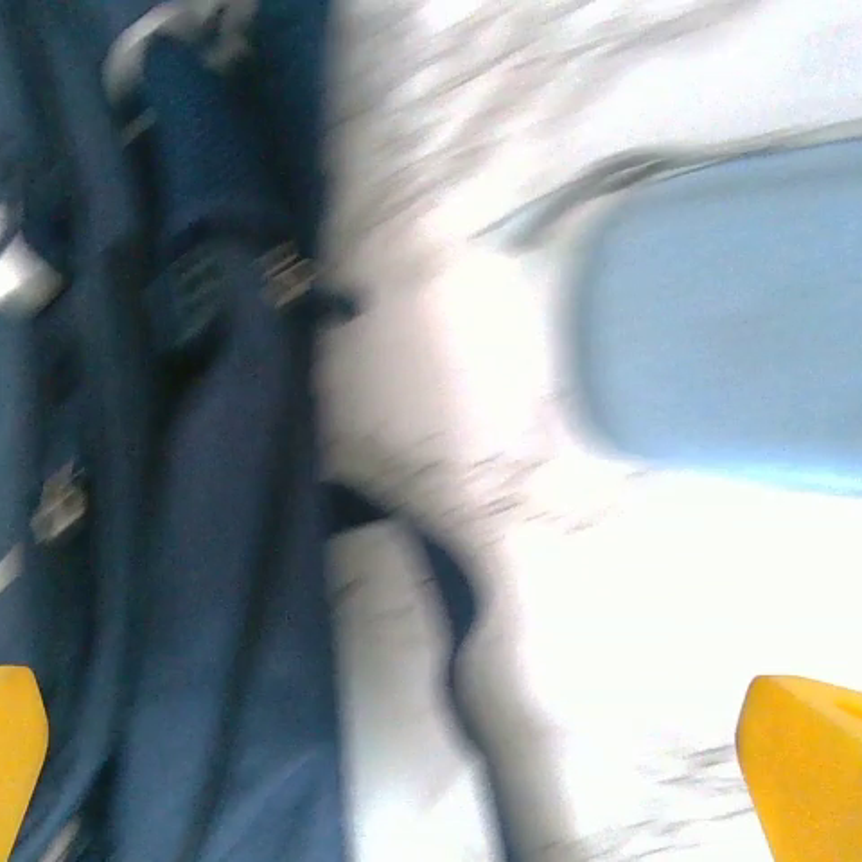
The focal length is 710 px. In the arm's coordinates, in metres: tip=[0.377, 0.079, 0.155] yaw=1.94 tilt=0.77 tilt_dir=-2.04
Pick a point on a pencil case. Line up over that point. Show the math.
Pencil case: pixel (783, 343)
Where the gripper would land: (648, 603)
Offset right in the image: about 0.042 m
Offset up in the image: about 0.065 m
Image right, in the arm's axes = (cos(yaw), sin(yaw)) = (cos(1.94), sin(1.94)) = (-0.361, 0.933)
Image up, in the arm's axes = (-sin(yaw), cos(yaw)) = (-0.933, -0.361)
Move = offset right * image right + offset up * image up = 0.042 * (-0.361, 0.933) + 0.065 * (-0.933, -0.361) = (-0.076, 0.016) m
New position = tip + move = (0.377, 0.079) + (-0.076, 0.016) = (0.301, 0.095) m
Distance to move = sqrt((-0.076)^2 + 0.016^2) = 0.078 m
Lined up to begin with (within 0.02 m)? 0.078 >= 0.02, so no
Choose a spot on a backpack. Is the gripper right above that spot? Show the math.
Backpack: pixel (49, 451)
Where the gripper would land: (648, 603)
Offset right in the image: about -0.146 m
Offset up in the image: about 0.045 m
Image right, in the arm's axes = (cos(yaw), sin(yaw)) = (cos(1.94), sin(1.94)) = (-0.361, 0.933)
Image up, in the arm's axes = (-sin(yaw), cos(yaw)) = (-0.933, -0.361)
Move = offset right * image right + offset up * image up = -0.146 * (-0.361, 0.933) + 0.045 * (-0.933, -0.361) = (0.011, -0.152) m
New position = tip + move = (0.377, 0.079) + (0.011, -0.152) = (0.388, -0.073) m
Distance to move = sqrt(0.011^2 + (-0.152)^2) = 0.152 m
Lined up (within 0.02 m)? 0.152 >= 0.02, so no
